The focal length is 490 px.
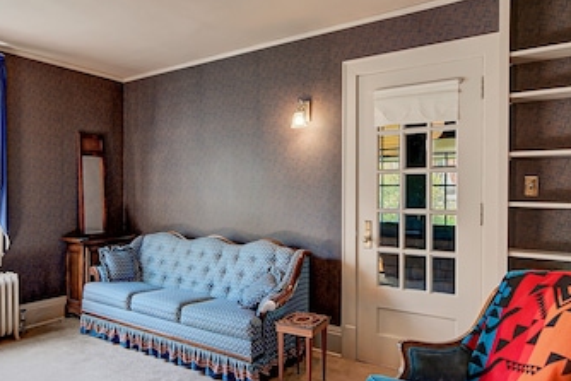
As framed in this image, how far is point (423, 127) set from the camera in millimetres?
3963

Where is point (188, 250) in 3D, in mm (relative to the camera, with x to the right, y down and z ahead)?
(-936, 572, 4515)

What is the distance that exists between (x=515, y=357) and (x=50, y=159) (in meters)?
4.34

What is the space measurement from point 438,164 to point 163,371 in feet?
8.43

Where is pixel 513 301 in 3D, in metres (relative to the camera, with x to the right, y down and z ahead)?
(1.00, 0.51, 2.39)

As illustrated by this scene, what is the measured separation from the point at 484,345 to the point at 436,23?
2.47m

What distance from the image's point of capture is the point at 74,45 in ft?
14.3

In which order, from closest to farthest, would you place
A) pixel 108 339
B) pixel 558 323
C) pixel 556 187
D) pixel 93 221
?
pixel 558 323 < pixel 556 187 < pixel 108 339 < pixel 93 221

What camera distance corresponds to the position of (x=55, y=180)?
477 centimetres

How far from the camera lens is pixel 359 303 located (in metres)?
4.10

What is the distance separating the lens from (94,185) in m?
5.18

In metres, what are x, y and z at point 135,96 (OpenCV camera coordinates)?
(-1.75, -1.08, 5.54)

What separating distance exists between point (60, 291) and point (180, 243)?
57.5 inches

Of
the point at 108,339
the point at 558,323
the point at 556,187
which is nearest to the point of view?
the point at 558,323

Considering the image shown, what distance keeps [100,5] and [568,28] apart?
10.1 ft

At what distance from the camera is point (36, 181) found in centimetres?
457

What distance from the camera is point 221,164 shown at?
16.0 feet

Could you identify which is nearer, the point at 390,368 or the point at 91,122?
the point at 390,368

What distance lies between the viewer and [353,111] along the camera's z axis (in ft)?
13.8

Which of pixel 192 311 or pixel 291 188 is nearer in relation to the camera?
pixel 192 311

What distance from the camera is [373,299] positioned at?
4050 millimetres

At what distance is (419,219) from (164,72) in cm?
309
